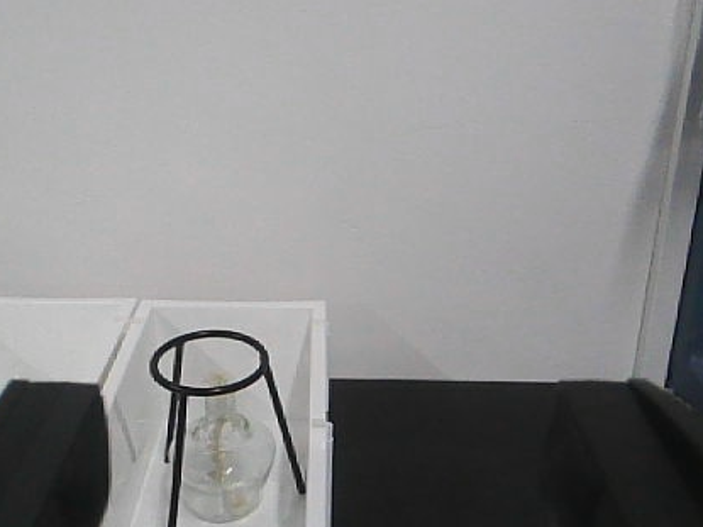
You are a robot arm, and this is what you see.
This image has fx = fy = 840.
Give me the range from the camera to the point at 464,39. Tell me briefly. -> 67.7 centimeters.
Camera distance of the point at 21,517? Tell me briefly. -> Roughly 8.0 centimeters from the viewpoint.
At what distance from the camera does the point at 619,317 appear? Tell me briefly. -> 78.4 centimeters from the camera.
